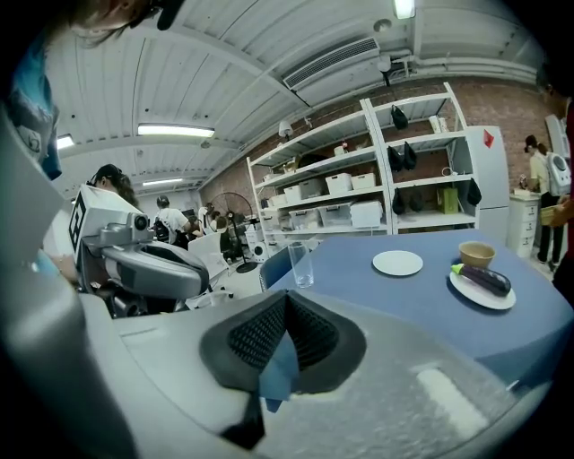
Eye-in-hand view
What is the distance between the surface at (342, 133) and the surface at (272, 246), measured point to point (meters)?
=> That's roughly 2.085 meters.
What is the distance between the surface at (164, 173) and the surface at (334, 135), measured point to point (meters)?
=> That's roughly 4.583 meters.
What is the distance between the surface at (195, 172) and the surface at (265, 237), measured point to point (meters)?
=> That's roughly 3.615 meters.
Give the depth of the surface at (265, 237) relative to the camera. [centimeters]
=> Looks like 242.9 centimeters.
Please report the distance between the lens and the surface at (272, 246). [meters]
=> About 2.318 meters from the camera.
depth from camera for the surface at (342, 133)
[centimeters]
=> I'd estimate 160.2 centimeters.
